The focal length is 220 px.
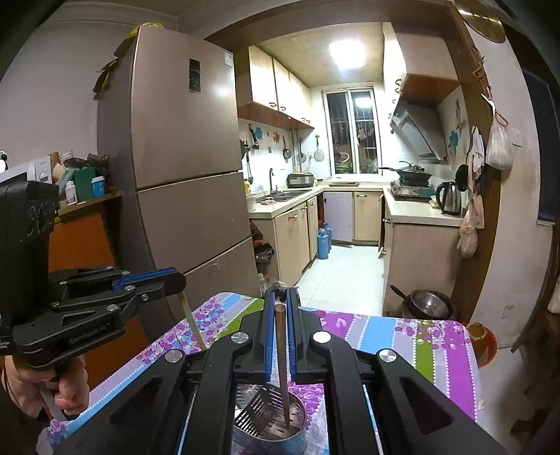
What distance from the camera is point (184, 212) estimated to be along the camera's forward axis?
75.8 cm

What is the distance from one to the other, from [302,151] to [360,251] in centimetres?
166.2

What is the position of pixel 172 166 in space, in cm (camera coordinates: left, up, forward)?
(38.3, 26.1, 68.0)

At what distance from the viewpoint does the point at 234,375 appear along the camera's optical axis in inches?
2.57

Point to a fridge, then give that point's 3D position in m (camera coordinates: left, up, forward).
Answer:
[182, 175], at (0.360, 0.236, 0.725)

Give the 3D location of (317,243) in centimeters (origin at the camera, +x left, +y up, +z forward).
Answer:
(-46.1, -5.0, 253.1)

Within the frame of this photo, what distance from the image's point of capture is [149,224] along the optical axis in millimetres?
634

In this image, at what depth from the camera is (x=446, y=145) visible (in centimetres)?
122.0

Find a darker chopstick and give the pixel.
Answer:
[281, 357]

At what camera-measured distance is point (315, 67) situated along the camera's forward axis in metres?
1.923

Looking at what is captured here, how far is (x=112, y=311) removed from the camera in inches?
3.58

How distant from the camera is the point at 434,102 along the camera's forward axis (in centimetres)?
114.7

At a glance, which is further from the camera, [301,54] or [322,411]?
[301,54]

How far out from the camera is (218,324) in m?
0.540

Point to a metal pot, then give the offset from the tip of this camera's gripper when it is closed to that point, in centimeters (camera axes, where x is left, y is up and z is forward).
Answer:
(429, 305), offset (-93.5, -37.6, 93.1)

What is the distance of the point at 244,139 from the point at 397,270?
6.034 feet

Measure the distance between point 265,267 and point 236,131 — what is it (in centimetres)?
103.6

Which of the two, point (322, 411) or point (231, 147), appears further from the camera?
point (231, 147)

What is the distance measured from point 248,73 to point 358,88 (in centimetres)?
190.7

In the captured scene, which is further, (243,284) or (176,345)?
(243,284)
